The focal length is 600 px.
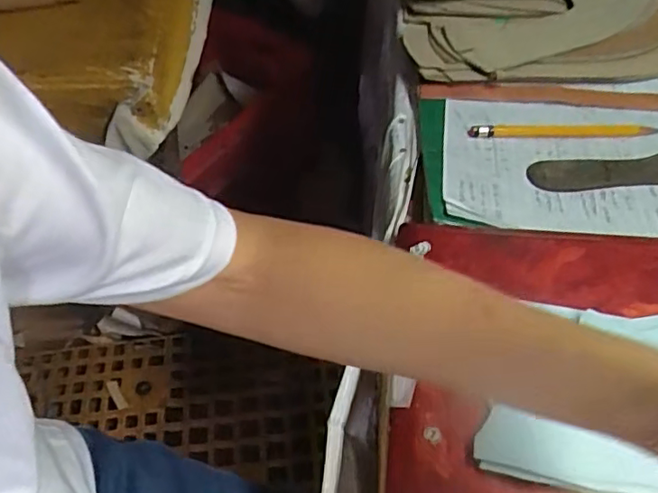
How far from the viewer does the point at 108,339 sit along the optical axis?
3.930ft

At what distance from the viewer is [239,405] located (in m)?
1.099

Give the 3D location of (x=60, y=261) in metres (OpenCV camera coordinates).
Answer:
(-0.102, 0.006, 0.230)

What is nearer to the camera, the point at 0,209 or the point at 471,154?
the point at 0,209

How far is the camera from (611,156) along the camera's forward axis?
0.537 metres

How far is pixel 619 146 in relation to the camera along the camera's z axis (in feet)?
1.793

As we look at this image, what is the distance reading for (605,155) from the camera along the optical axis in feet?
1.766

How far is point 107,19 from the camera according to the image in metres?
0.754

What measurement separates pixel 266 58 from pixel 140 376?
0.733 meters

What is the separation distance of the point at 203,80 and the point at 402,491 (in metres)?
1.305

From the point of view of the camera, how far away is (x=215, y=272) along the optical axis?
0.898 feet

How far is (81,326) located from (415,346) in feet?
3.723

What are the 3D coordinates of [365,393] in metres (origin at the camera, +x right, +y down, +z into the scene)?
(0.026, 0.105, 0.426)

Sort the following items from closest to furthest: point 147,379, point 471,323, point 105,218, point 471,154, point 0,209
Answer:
point 0,209 < point 105,218 < point 471,323 < point 471,154 < point 147,379

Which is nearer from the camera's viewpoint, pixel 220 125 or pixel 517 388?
pixel 517 388

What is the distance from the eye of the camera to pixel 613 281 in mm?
407

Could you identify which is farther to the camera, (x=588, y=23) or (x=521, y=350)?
(x=588, y=23)

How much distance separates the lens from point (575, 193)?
499 millimetres

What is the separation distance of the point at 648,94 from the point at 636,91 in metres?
0.011

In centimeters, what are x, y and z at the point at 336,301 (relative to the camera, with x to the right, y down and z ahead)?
(0.3, 2.5, 27.6)

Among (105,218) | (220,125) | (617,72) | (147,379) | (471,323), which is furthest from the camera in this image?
(220,125)

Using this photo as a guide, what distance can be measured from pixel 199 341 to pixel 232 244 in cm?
92.8

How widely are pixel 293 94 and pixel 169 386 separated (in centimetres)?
67.8
